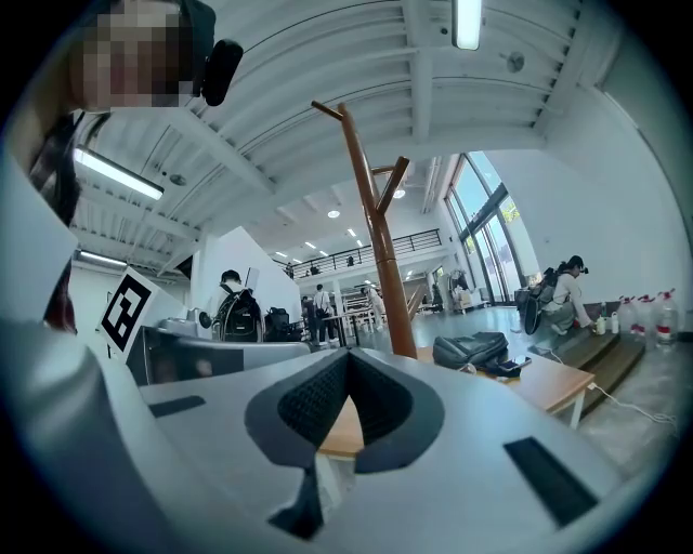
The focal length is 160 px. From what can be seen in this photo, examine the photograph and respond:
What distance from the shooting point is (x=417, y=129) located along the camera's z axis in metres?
1.35

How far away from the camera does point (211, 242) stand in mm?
2438

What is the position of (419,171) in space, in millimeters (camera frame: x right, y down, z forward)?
(2620, -3715, 5186)

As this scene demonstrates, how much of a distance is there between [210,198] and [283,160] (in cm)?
132.2

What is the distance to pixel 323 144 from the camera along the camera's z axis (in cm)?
157.2

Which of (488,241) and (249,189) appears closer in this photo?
(249,189)

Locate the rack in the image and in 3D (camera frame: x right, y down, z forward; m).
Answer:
(379,238), at (0.048, -0.052, 0.246)

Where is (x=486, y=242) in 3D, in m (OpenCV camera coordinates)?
(3.952, -0.840, 3.819)

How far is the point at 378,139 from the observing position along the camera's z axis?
5.182 ft

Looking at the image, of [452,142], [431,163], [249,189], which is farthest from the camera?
[431,163]

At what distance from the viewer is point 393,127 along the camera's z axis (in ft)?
4.68

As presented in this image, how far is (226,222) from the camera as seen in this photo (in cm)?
226.8

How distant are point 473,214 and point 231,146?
5.83 meters

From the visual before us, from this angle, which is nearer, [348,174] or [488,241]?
[348,174]

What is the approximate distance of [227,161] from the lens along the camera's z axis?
1.33m

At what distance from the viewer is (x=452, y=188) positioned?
4.85 meters

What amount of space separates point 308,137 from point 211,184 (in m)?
1.46

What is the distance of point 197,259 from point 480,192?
23.227 feet
